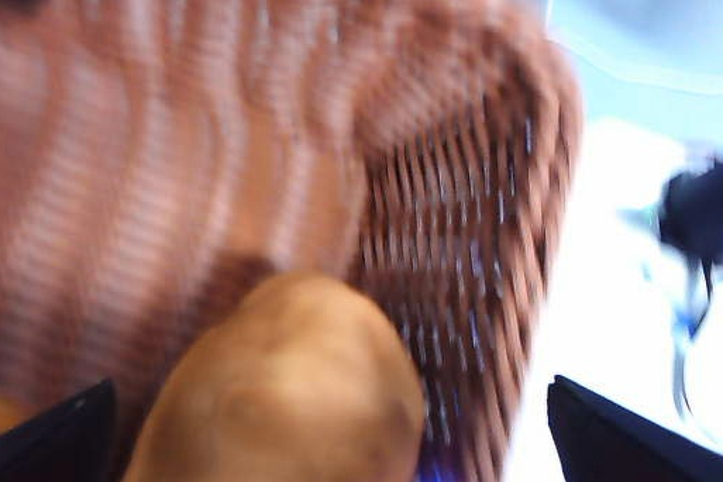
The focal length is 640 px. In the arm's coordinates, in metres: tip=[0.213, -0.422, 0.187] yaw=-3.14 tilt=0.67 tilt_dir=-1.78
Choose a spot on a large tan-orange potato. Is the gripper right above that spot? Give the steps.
Large tan-orange potato: pixel (274, 454)
Spot straight below the gripper: (321, 406)
Gap right in the image: about -0.011 m
Gap up in the image: about -0.011 m
Image right, in the arm's axes = (cos(yaw), sin(yaw)) = (cos(-3.14), sin(-3.14)) = (-1.000, -0.002)
Image up, in the arm's axes = (-sin(yaw), cos(yaw)) = (0.002, -1.000)
Move = gap right * image right + gap up * image up = -0.011 * (-1.000, -0.002) + (-0.011) * (0.002, -1.000) = (0.011, 0.011) m
New position = tip + move = (0.213, -0.422) + (0.011, 0.011) = (0.224, -0.411) m
Distance to move = sqrt(0.011^2 + 0.011^2) = 0.016 m
Lined up (within 0.02 m)? 0.016 < 0.02, so yes
